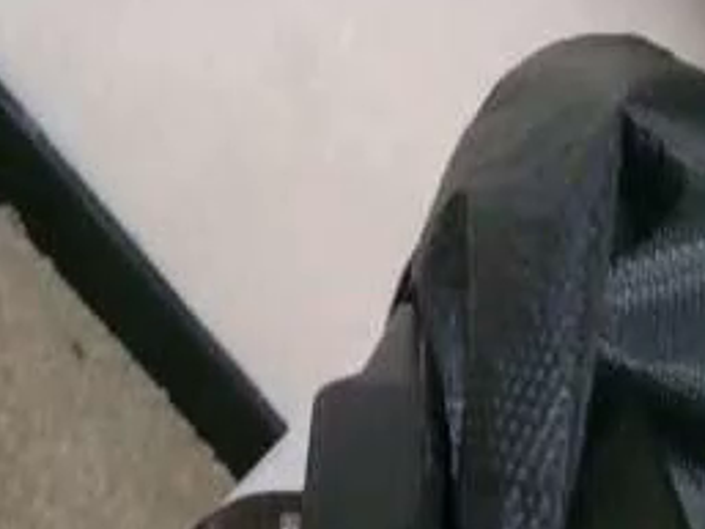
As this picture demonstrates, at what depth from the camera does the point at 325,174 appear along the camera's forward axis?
0.529 m

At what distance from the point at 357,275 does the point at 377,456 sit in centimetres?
43.9

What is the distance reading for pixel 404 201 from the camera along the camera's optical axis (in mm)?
522

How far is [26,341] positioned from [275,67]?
0.196 m

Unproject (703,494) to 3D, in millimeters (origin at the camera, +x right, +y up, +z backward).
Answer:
(49, -24, -120)

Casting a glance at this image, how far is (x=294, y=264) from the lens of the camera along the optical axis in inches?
21.76

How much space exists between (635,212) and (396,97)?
0.375 m

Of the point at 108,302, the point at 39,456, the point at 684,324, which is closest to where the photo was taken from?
the point at 684,324

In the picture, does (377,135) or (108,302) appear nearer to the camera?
(377,135)

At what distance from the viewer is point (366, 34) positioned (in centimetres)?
49.6

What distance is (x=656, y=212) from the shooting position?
0.442 ft

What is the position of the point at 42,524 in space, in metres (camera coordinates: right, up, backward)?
(-0.171, -0.109, -0.490)

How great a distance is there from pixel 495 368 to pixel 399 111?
0.399 meters

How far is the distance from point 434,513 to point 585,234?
4.1 cm

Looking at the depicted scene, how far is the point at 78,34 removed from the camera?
533mm

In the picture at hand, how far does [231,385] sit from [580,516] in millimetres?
500

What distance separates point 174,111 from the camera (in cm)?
53.7

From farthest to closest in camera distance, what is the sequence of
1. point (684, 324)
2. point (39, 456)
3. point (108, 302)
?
point (108, 302) → point (39, 456) → point (684, 324)

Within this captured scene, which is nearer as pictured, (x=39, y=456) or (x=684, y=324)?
(x=684, y=324)

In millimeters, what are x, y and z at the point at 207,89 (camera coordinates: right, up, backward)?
(-83, 75, -528)

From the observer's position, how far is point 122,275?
22.65 inches

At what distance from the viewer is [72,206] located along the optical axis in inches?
22.25
